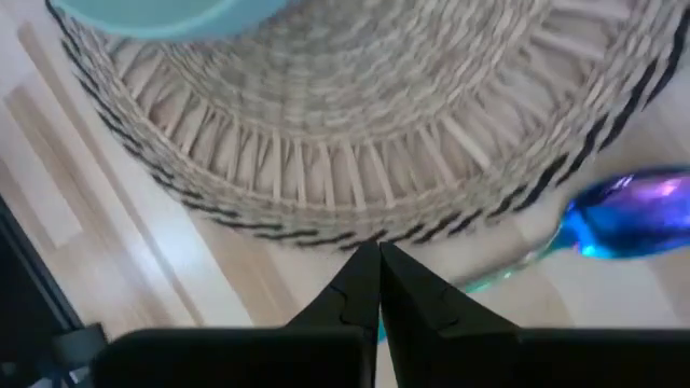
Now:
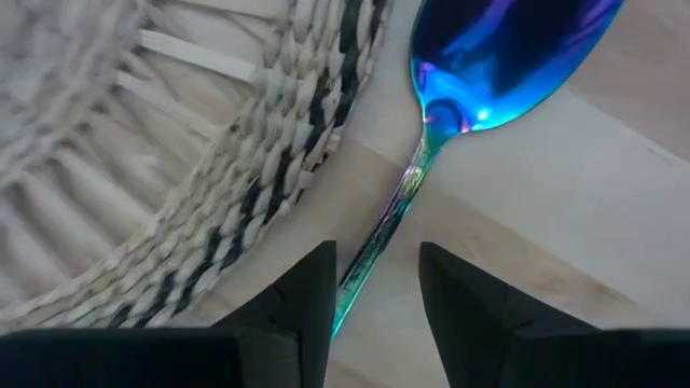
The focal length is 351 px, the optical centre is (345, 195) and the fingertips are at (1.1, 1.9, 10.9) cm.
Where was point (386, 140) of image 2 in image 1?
[532, 228]
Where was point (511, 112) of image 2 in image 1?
[604, 254]
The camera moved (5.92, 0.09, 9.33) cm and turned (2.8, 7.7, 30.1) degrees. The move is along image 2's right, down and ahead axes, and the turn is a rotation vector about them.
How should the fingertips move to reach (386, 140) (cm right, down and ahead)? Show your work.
Match in image 1: (532, 228)
Lens distortion: small
Corrected for the turn = (532, 228) rotated by (-2.8, -7.7, -30.1) degrees = (473, 161)
Disparity in x = 473 - 386 = 87 px
Pixels from centre = 473 - 345 = 128 px
Depth = (focal length · move right - pixels from centre · move ahead) / disparity = (351 · 5.92 - 128 · 9.33) / 87 = (2077.92 - 1194.24) / 87 = 883.68 / 87 = 10.2 cm
Right of the camera = (x - centre x) · depth / focal length = (386 - 345) · 10.2 / 351 = 1.2 cm
Down from the camera = (y - centre y) · depth / focal length = (140 - 195) · 10.2 / 351 = -1.6 cm
From the fingertips = (right, down, depth) - fingertips = (1.2, -1.6, 10.2) - (1.1, 1.9, 10.9) = (0.1, -3.5, -0.7) cm
Between the fingers? no
